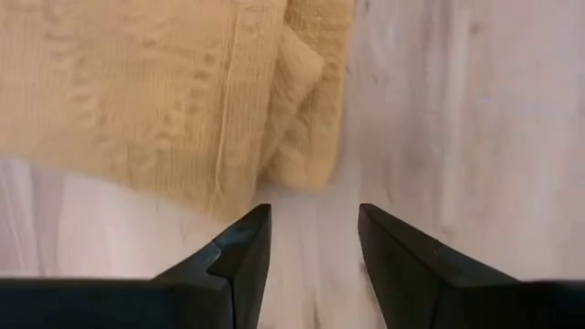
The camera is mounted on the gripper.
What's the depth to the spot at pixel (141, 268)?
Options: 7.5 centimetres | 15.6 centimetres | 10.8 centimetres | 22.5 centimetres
15.6 centimetres
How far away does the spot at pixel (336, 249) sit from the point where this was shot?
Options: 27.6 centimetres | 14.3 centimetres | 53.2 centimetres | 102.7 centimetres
14.3 centimetres
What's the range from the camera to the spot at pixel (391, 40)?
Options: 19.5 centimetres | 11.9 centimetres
11.9 centimetres
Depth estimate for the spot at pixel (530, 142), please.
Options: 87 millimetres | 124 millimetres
124 millimetres
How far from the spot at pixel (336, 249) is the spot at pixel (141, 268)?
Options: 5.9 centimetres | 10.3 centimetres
10.3 centimetres
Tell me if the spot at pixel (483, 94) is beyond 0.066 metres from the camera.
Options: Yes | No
Yes
